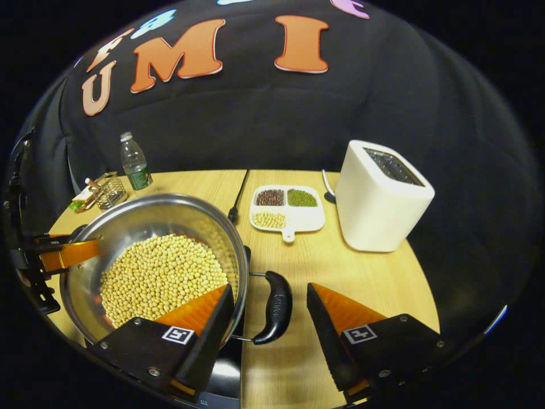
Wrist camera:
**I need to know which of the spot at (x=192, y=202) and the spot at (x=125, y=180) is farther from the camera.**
the spot at (x=125, y=180)

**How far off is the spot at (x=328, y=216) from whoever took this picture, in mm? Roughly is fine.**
364 mm

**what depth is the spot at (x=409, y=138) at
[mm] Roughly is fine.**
444 mm

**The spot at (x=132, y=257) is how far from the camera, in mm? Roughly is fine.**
190 mm

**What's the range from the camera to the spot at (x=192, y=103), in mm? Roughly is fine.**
440 mm

